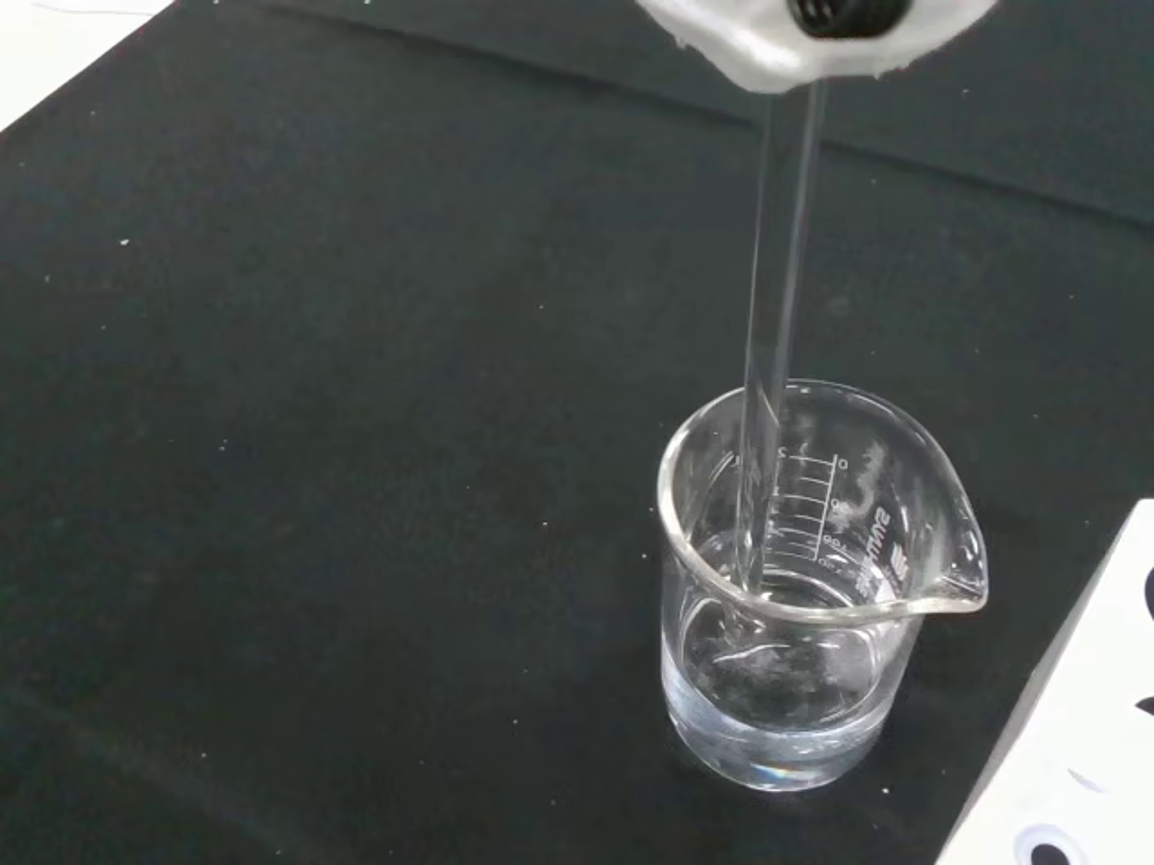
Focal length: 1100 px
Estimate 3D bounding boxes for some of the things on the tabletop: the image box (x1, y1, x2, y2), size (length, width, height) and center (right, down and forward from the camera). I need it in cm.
clear glass beaker: [658, 380, 988, 791], [6.9, 6.7, 10.0], [5.4, 4.4, 28.9] cm

